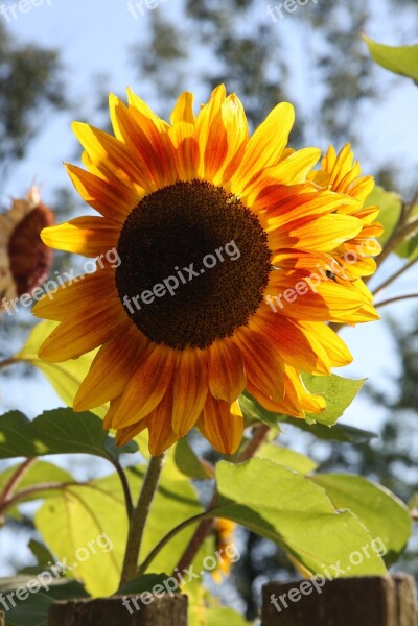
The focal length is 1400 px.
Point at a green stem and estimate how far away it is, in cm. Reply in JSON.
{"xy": [210, 522], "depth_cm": 87.7}
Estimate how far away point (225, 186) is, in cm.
76.8
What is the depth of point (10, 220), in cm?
108.5
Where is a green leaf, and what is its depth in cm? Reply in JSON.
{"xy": [293, 515], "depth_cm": 77.6}
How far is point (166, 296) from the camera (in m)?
0.758
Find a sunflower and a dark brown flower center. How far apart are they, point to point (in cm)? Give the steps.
Sunflower: at (201, 270), depth ≈ 75.7 cm
Dark brown flower center: at (191, 265), depth ≈ 75.7 cm
Gap across the image ≈ 0.6 cm
Depth gap = 75.7 - 75.7 = 0.0 cm
Total distance = sqrt(gap across the image^2 + depth gap^2) = sqrt(0.6^2 + 0.0^2) = 0.6 cm
